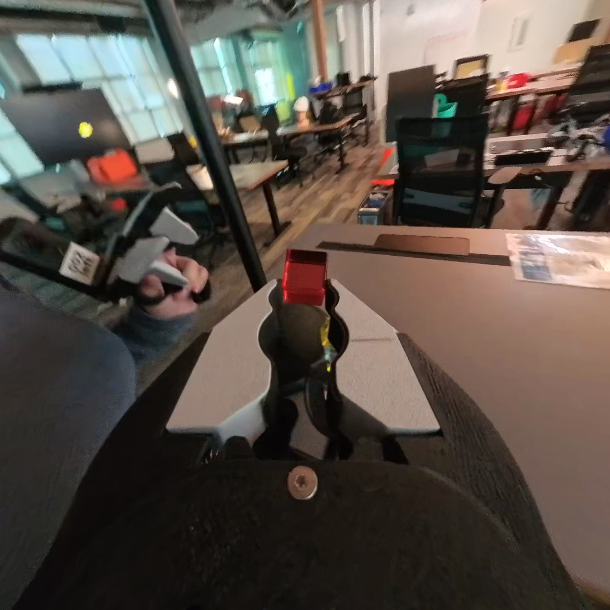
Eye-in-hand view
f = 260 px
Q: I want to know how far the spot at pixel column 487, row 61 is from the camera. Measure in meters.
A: It's about 4.064 meters away.
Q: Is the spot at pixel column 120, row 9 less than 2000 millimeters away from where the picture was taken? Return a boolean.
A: False
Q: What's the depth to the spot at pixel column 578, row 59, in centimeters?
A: Approximately 360.2 centimeters.
